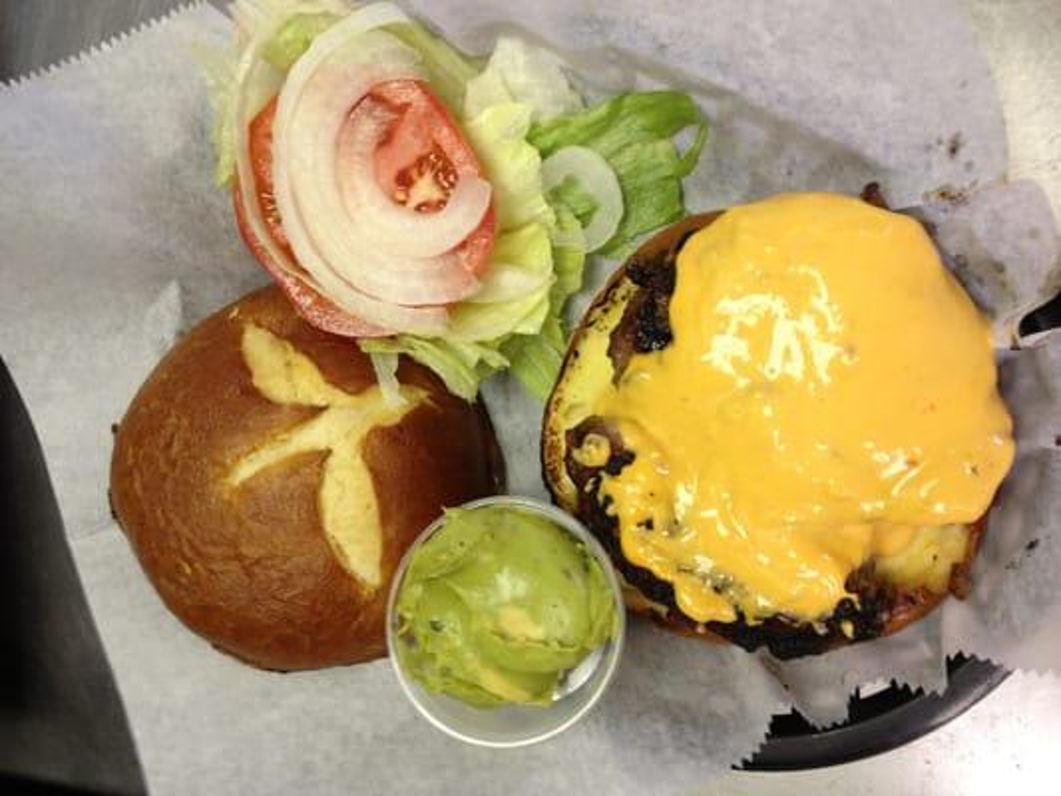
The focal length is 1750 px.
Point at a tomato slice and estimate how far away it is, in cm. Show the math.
Pixel: (399, 174)
Edges: (259, 261), (462, 136)
Apparent size = √((462 - 259)² + (261 - 136)²) = 238 px
Physical size ≈ 6.7 cm
Depth = focal length × physical size / apparent size = 1750 × 6.7 / 238 = 49.3 cm
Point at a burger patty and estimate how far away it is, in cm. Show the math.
Pixel: (604, 526)
Edges: (608, 347), (835, 645)
Apparent size = √((835 - 608)² + (645 - 347)²) = 375 px
Physical size ≈ 9.5 cm
Depth = focal length × physical size / apparent size = 1750 × 9.5 / 375 = 44.3 cm
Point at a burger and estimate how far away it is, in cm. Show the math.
Pixel: (781, 424)
Edges: (781, 655), (785, 198)
Apparent size = √((785 - 781)² + (655 - 198)²) = 457 px
Physical size ≈ 11.2 cm
Depth = focal length × physical size / apparent size = 1750 × 11.2 / 457 = 42.9 cm
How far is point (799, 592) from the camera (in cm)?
42.8
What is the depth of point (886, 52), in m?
0.457
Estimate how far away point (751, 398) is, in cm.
42.0
